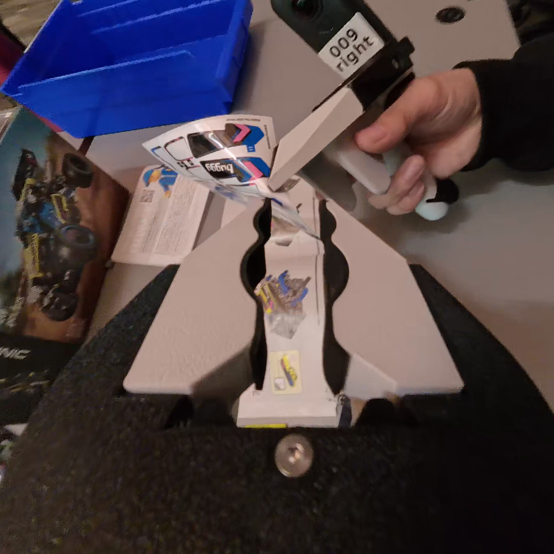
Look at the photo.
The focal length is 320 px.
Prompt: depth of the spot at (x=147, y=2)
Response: Around 45.2 cm.

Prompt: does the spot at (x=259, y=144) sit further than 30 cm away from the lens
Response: Nope.

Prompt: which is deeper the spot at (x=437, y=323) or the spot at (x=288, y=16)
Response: The spot at (x=288, y=16).

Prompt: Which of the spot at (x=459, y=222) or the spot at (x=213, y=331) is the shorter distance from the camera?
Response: The spot at (x=213, y=331).

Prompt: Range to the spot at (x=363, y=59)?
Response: Around 21.7 cm.

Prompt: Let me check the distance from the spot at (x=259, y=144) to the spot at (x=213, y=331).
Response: Around 9.8 cm.

